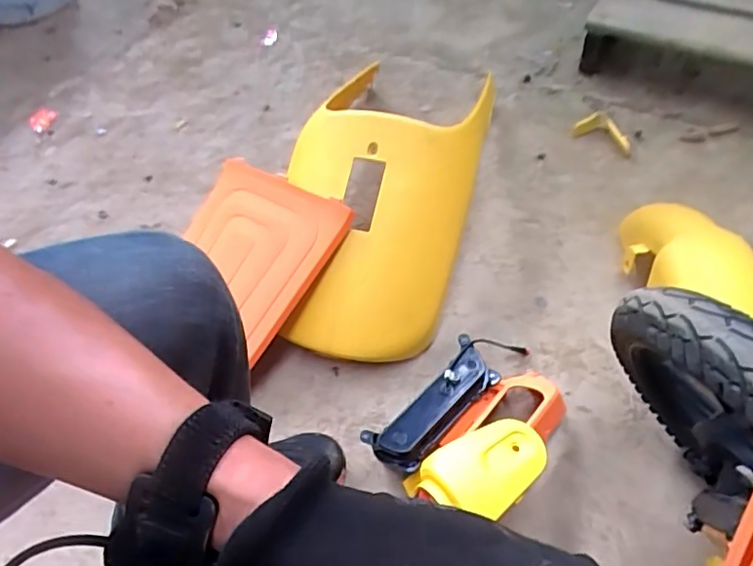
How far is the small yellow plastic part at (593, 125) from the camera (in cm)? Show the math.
Opposite edges: (572, 127), (631, 149)
True size ≈ 11.9 cm
Size in the image = √((631 − 572)² + (149 − 127)²) = 63 px
Focal length ≈ 550 px
Distance from the camera = focal length × true size / size in the image = 550 × 11.9 / 63 = 103.9 cm
